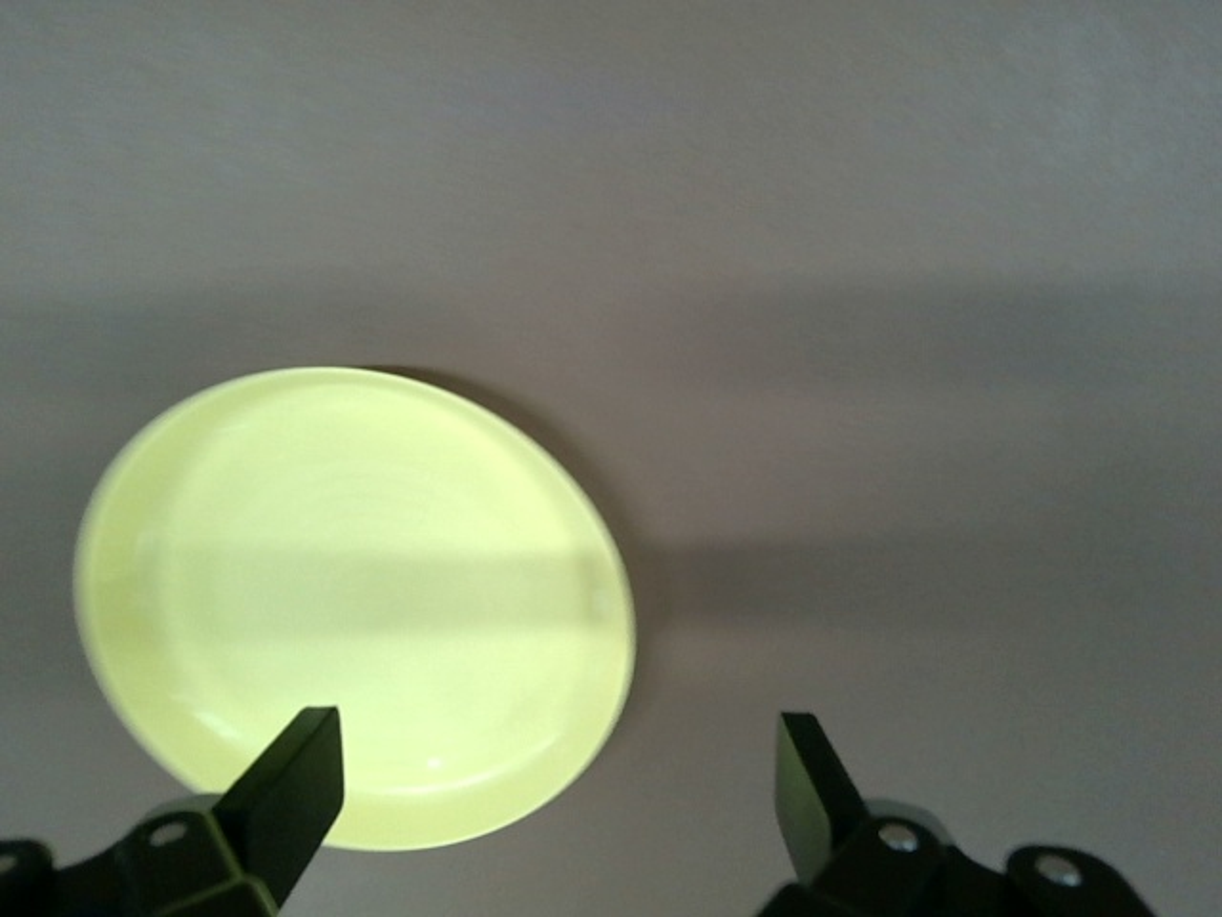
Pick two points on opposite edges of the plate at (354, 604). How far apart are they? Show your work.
Physical size: about 19.0 cm
Edge pixels: (91, 496), (619, 713)
Apparent size = sqrt((619 - 91)^2 + (713 - 496)^2) = 571 px
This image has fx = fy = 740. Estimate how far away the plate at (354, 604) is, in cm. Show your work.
Depth = focal length * physical size / apparent size = 740 * 19.0 / 571 = 24.6 cm
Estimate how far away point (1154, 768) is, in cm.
28.3
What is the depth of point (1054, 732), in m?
0.279
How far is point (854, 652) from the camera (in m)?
0.268
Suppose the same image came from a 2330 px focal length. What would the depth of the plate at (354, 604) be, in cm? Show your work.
Depth = focal length * physical size / apparent size = 2330 * 19.0 / 571 = 77.5 cm
